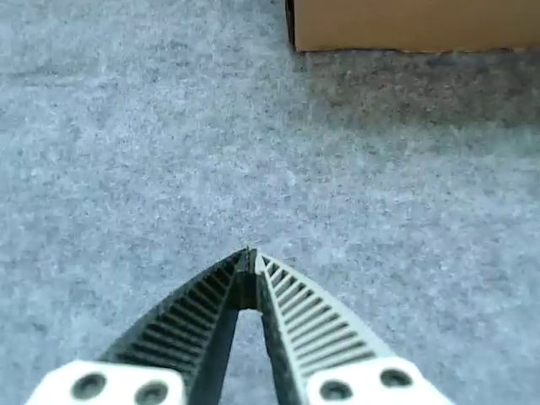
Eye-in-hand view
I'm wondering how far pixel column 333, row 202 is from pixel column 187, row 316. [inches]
Pixel column 187, row 316 and pixel column 333, row 202 sit about 3.2 in from each other.

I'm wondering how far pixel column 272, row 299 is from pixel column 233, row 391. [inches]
Pixel column 233, row 391 and pixel column 272, row 299 sit about 2.3 in from each other.

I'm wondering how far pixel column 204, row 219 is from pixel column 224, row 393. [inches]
Pixel column 224, row 393 and pixel column 204, row 219 sit about 2.6 in from each other.

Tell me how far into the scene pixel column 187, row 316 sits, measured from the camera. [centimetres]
Relative to the camera, pixel column 187, row 316 sits at a depth of 9.5 cm.

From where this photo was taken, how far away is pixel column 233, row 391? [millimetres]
The depth of pixel column 233, row 391 is 139 mm.

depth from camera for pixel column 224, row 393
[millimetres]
Relative to the camera, pixel column 224, row 393 sits at a depth of 139 mm.

